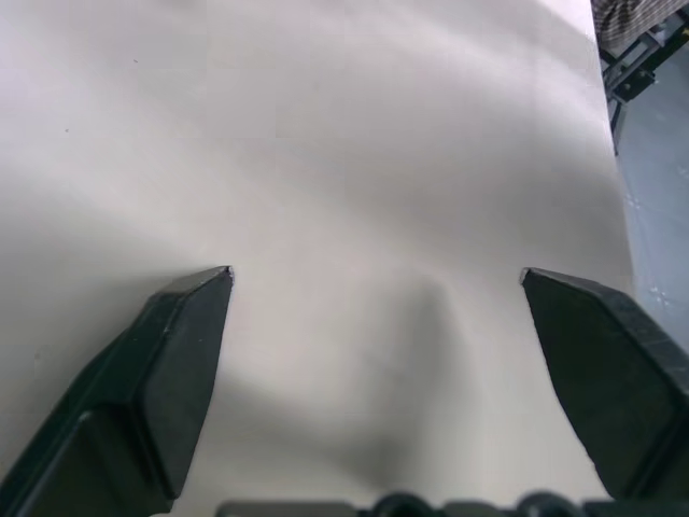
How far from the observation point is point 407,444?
9.6cm

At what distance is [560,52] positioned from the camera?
0.250 m

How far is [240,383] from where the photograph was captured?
91 millimetres

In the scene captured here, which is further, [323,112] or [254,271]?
[323,112]

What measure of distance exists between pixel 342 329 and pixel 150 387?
0.053m

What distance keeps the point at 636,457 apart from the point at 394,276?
67mm

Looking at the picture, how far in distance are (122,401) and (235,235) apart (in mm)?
57

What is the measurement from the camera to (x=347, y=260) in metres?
0.116

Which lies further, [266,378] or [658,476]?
[266,378]

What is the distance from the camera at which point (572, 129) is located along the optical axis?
20.6cm

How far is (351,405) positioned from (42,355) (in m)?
0.063

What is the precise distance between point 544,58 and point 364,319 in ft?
0.688

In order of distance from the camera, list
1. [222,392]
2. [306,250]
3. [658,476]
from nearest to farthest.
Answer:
[658,476]
[222,392]
[306,250]

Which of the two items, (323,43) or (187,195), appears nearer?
(187,195)

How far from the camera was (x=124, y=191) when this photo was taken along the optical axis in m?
0.102

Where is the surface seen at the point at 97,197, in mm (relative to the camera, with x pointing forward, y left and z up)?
(98, 58, 15)

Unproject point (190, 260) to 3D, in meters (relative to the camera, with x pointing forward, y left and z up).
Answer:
(0.100, 0.036, 0.000)

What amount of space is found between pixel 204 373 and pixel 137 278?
30 mm

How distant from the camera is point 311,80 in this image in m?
0.149

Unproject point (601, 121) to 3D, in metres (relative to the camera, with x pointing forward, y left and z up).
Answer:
(0.224, -0.137, 0.074)

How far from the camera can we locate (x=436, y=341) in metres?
0.112

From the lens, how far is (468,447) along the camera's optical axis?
0.329 ft

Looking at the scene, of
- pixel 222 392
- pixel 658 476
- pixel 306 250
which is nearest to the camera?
pixel 658 476
